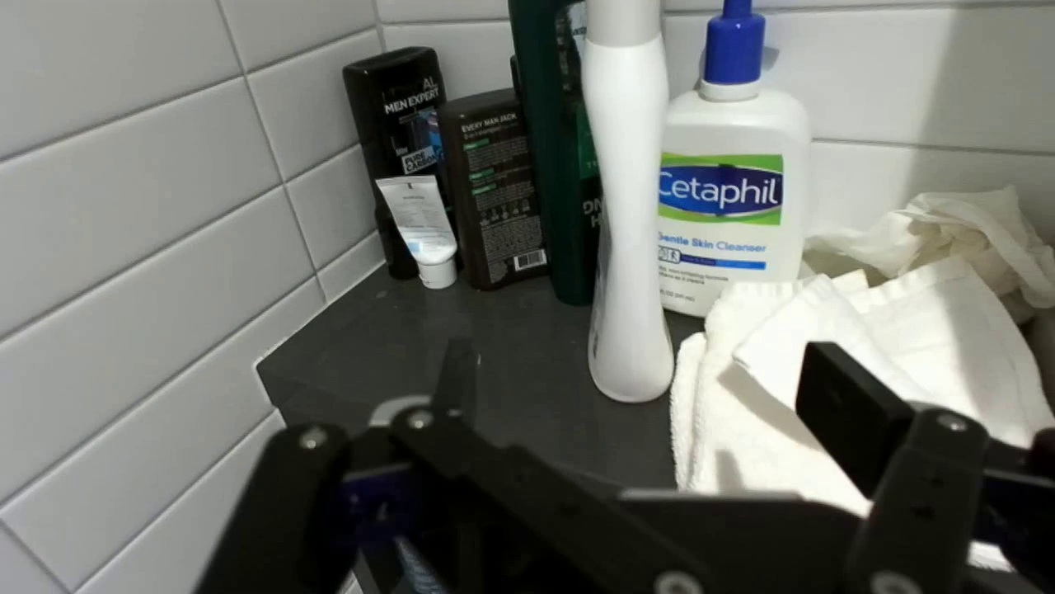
<question>Suppose two grippers wait at opposite side edges of the image. Which one, right or left, has the shorter reach to the Cetaphil pump bottle at (725,199)?</question>
<answer>right</answer>
<question>With 12 o'clock as straight ahead, which is closer to the direction of the Cetaphil pump bottle at (725,199) for a viewer at the camera looking where it looks: 3 o'clock or 9 o'clock?</question>
<answer>3 o'clock</answer>
